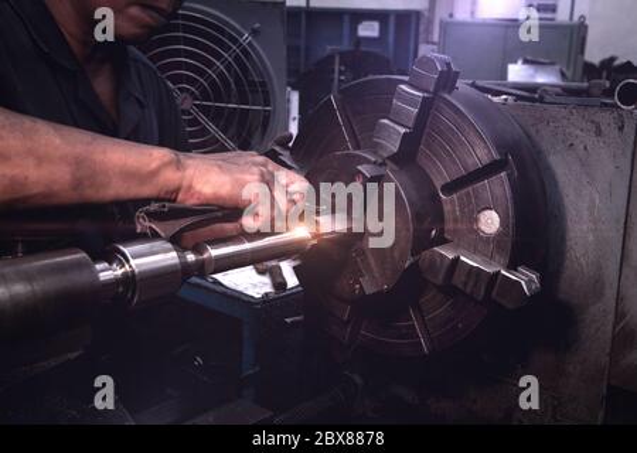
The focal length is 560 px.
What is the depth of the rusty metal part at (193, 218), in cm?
66.5
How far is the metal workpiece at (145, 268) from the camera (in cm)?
57.1
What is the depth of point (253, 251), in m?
0.651
